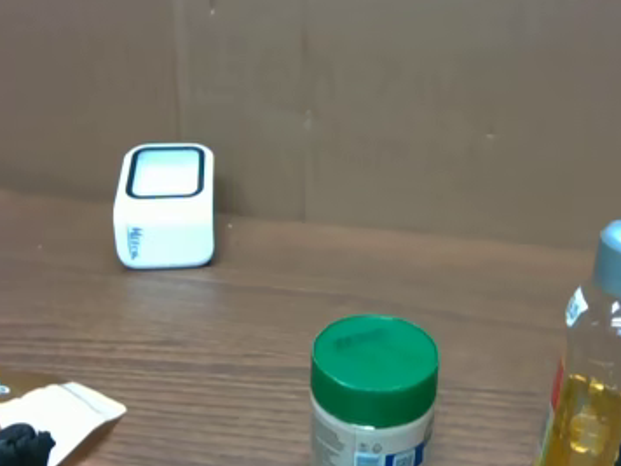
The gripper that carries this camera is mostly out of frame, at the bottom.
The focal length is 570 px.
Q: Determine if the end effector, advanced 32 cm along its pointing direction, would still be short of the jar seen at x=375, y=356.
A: No.
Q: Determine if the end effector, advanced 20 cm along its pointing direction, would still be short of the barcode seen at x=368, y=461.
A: No.
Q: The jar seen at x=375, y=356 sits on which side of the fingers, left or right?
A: right
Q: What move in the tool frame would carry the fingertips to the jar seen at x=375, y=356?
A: 1.4 cm to the right; 9.6 cm down; 16.4 cm forward.
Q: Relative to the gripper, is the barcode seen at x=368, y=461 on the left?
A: No.
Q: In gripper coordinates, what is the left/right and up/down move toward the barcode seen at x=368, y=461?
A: 1.1 cm to the right; 14.1 cm down.
